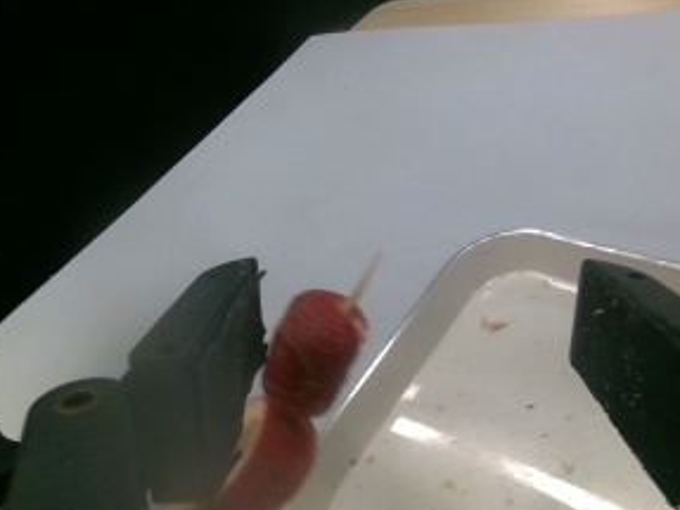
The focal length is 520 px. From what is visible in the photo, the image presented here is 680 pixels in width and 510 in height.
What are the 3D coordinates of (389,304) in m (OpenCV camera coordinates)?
(0.023, 0.023, 0.238)

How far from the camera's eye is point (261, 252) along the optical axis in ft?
1.03

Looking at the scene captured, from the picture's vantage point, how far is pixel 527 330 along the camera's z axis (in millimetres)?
192

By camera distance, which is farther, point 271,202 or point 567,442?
point 271,202

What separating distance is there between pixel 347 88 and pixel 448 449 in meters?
0.31

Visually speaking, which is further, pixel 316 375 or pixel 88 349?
pixel 88 349

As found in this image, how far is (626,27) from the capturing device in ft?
0.97

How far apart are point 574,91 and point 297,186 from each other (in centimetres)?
17.8

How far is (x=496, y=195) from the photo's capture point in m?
0.25

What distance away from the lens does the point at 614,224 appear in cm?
20.9

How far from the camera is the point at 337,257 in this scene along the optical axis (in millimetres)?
278

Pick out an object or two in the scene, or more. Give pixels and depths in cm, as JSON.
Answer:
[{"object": "tray", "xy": [486, 247], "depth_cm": 21.2}]

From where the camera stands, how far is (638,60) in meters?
0.27

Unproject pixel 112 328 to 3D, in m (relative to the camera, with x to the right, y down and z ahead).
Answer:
(-0.144, 0.047, 0.336)

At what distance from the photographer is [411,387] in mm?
200

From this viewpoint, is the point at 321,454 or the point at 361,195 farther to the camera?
the point at 361,195

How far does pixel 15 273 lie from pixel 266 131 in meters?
0.35

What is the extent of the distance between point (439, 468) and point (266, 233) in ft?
0.63
